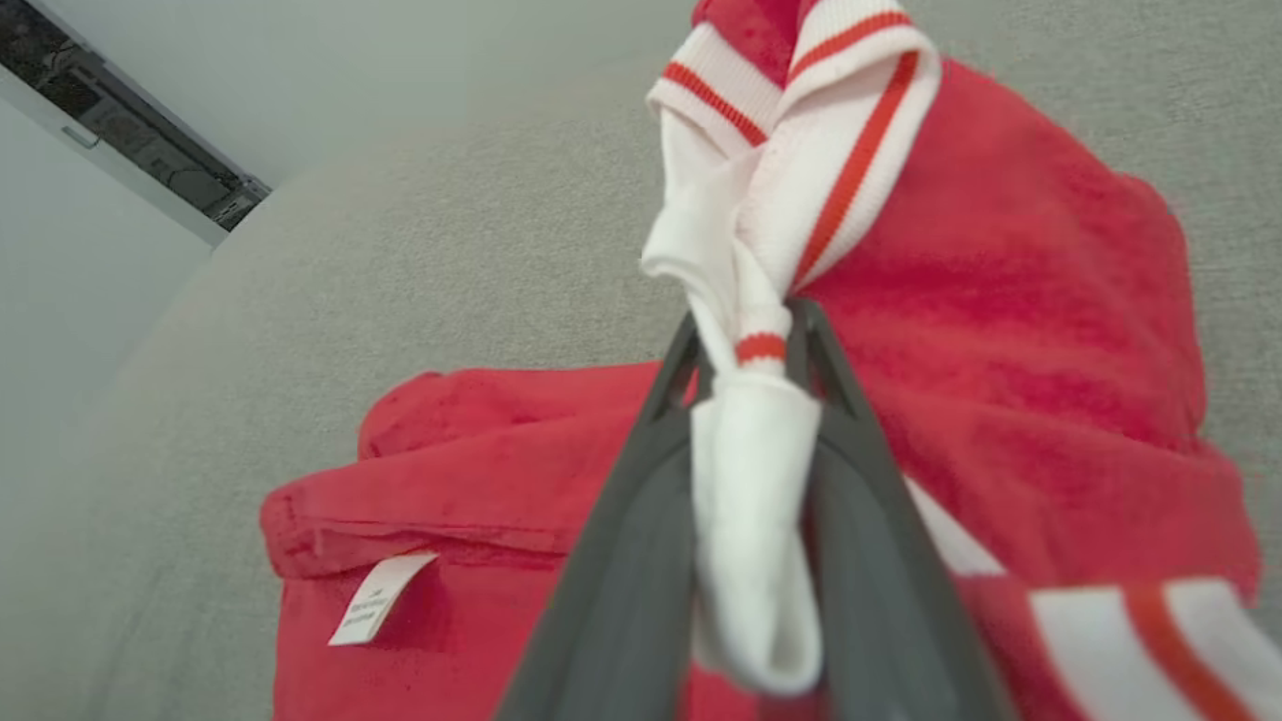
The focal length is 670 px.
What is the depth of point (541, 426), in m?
0.212
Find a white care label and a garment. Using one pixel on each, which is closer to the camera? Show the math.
White care label: pixel (379, 588), depth ~ 20.7 cm
Garment: pixel (1006, 285), depth ~ 13.5 cm
Comparison: 13.5 < 20.7
Closer: garment
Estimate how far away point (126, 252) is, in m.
0.809
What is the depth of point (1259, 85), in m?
0.221
